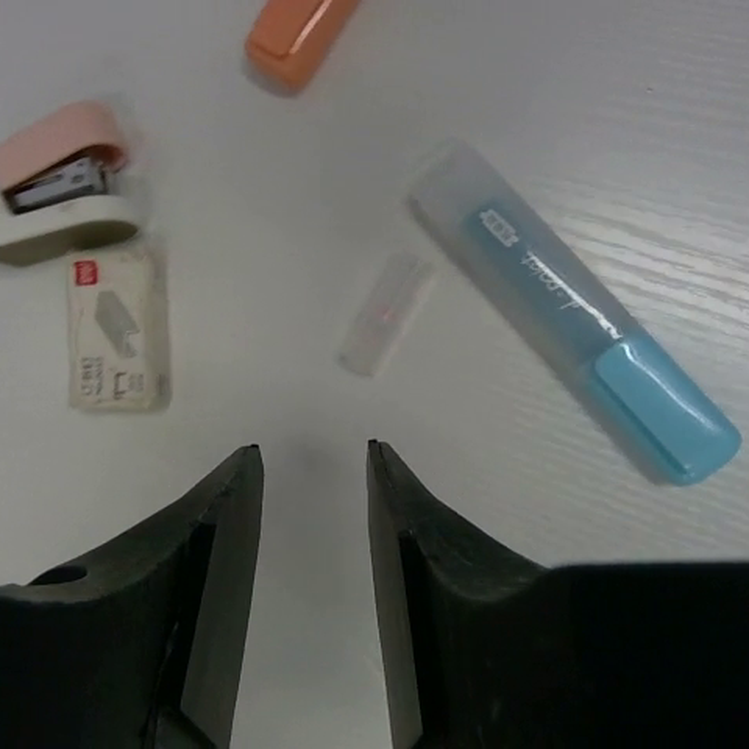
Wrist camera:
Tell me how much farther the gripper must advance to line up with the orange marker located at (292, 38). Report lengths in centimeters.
around 11.9 centimeters
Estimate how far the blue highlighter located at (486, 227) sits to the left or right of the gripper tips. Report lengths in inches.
1.9 inches right
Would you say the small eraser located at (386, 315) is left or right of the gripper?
right
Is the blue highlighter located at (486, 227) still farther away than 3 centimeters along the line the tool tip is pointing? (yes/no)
yes
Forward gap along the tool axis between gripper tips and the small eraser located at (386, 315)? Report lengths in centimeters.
around 6.1 centimeters
